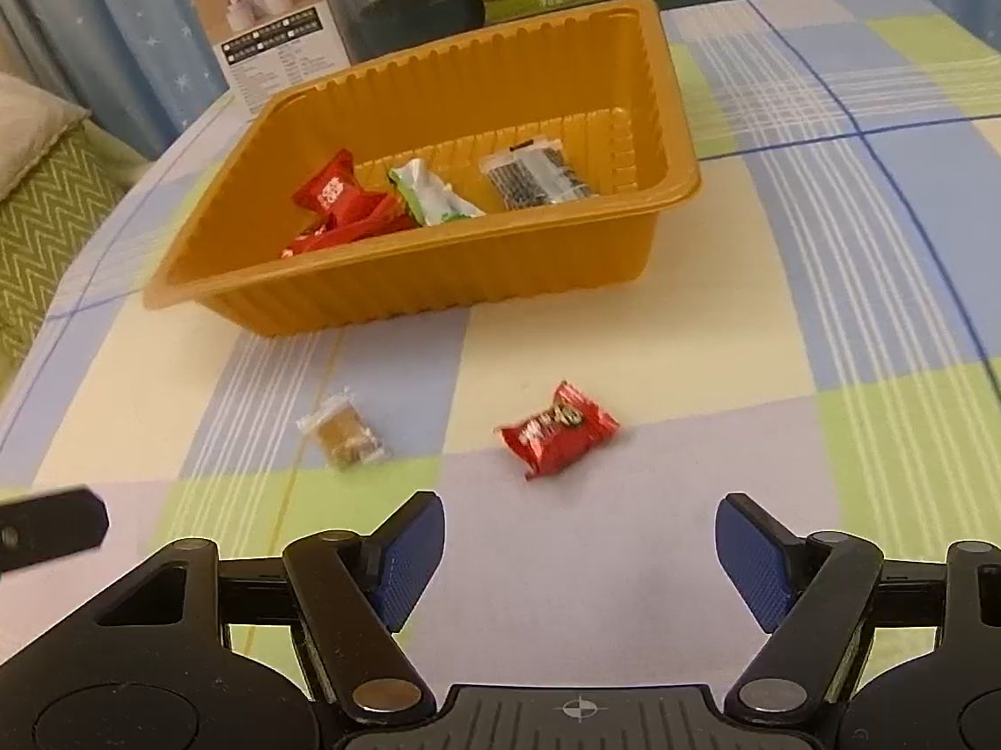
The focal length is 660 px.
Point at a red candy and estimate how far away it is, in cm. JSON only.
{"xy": [559, 430], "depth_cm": 23.6}
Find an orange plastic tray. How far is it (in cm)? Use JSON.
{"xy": [651, 91], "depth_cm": 29.9}
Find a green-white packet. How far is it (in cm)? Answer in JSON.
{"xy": [426, 193], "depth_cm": 34.1}
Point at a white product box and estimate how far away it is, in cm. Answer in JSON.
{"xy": [265, 3], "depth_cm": 51.6}
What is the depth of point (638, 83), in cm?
36.4
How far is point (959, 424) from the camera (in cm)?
21.4
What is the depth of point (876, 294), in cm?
26.5
